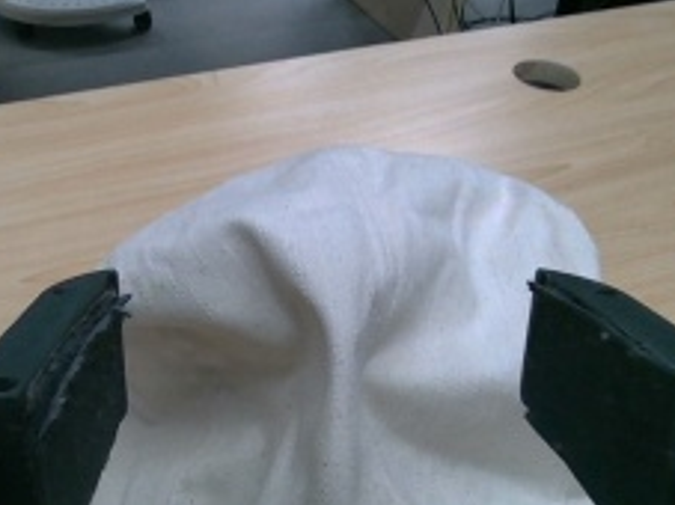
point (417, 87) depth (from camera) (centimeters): 48.1
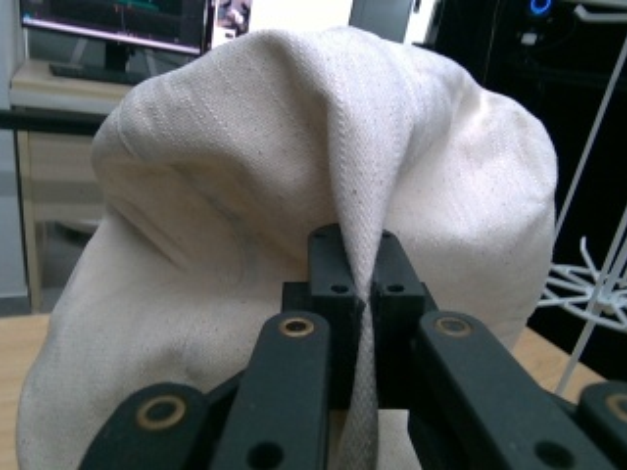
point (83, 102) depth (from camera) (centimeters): 122.0
